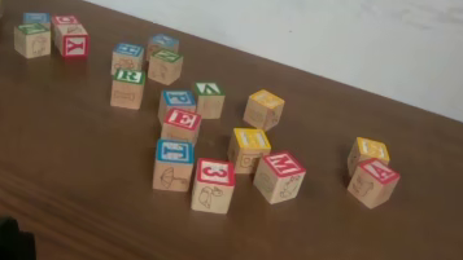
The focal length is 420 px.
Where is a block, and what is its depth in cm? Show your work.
Location: (214, 185)
Endpoints: (209, 211), (218, 160)
Span in pixels = √((218 - 209)² + (211 - 160)²) = 52 px
Real span ≈ 4.1 cm
Distance from the camera = focal length × real span / span in pixels = 420 × 4.1 / 52 = 33.1 cm
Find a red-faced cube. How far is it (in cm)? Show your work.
Location: (375, 179)
Endpoints: (361, 202), (383, 164)
Span in pixels = √((383 - 361)² + (202 - 164)²) = 44 px
Real span ≈ 4.1 cm
Distance from the camera = focal length × real span / span in pixels = 420 × 4.1 / 44 = 39.1 cm
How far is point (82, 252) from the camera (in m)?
0.282
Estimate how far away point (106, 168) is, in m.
0.358
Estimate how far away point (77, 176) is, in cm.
34.2
